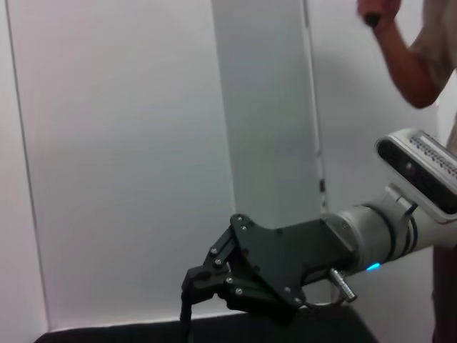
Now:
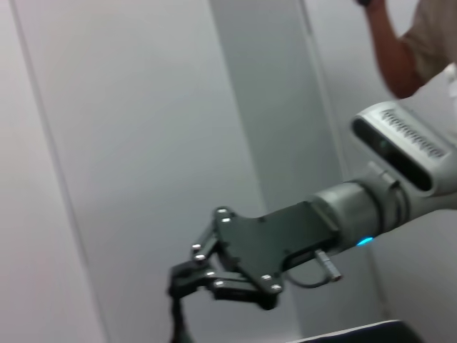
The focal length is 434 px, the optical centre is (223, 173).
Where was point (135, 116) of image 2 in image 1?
[109, 58]
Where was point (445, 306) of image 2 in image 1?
[394, 306]
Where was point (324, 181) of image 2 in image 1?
[296, 166]
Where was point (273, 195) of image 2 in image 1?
[243, 173]
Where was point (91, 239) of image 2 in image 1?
[43, 180]
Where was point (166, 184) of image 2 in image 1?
[131, 134]
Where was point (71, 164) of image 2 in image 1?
[32, 97]
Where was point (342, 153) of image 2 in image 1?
[318, 140]
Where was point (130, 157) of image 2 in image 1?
[97, 100]
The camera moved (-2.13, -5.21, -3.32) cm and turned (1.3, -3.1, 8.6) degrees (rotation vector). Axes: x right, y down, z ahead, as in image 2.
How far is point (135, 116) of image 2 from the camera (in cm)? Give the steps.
Match in image 1: (109, 58)
Lens distortion: small
Without the rotation = (109, 58) rotated by (-1.3, 3.1, -8.6) degrees = (119, 86)
Shift in y = 86 - 116 = -30 px
Pixels from centre = 86 - 173 = -87 px
Depth = (focal length * move down - pixels from centre * move ahead) / shift = (434 * (-5.21) - (-87) * (-3.32)) / (-30) = (-2261.14 - 288.84) / (-30) = -2549.98 / (-30) = 85.0 cm
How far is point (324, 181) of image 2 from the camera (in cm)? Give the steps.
Match in image 1: (296, 166)
Lens distortion: small
Without the rotation = (296, 166) rotated by (-1.3, 3.1, -8.6) degrees = (319, 163)
Shift in y = 163 - 181 = -18 px
Pixels from centre = 163 - 173 = -10 px
Depth = (focal length * move down - pixels from centre * move ahead) / shift = (434 * (-5.21) - (-10) * (-3.32)) / (-18) = (-2261.14 - 33.2) / (-18) = -2294.34 / (-18) = 127.5 cm
